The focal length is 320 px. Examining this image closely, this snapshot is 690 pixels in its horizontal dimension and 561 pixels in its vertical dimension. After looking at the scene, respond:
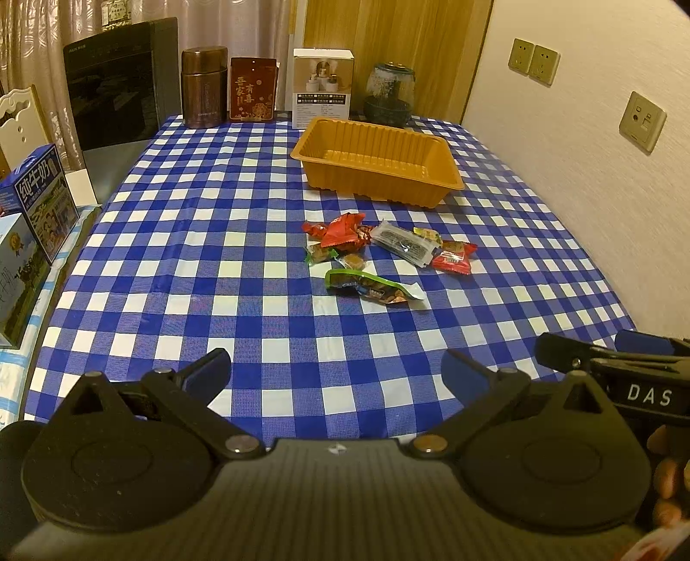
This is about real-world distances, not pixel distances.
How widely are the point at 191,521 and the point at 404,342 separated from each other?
1.018ft

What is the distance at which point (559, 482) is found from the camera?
39 mm

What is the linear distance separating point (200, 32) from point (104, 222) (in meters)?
1.37

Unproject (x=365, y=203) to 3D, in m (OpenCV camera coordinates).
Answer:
(0.045, -0.111, 0.507)

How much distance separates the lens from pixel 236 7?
1.09 metres

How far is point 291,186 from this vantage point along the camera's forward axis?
1.721ft

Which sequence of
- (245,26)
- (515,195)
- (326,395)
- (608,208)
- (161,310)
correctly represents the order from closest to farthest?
(326,395)
(161,310)
(608,208)
(515,195)
(245,26)

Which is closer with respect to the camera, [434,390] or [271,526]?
[271,526]

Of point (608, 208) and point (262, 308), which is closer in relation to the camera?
point (262, 308)

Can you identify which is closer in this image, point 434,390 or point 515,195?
point 434,390

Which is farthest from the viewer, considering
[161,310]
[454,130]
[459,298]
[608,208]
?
[454,130]

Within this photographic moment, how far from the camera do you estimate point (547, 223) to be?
0.55 metres

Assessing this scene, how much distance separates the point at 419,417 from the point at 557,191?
588mm

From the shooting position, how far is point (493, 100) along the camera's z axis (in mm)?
725

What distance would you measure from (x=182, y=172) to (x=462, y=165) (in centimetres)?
59.2

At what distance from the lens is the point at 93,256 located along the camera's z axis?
352 mm

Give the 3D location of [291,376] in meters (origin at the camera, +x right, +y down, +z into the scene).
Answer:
(-0.042, 0.096, 0.289)

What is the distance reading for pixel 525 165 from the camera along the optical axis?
2.156 ft

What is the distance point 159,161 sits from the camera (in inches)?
21.30

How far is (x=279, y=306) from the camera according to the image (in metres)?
0.35

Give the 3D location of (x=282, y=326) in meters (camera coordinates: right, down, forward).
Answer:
(-0.056, 0.055, 0.329)

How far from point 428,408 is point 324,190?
37.9 centimetres
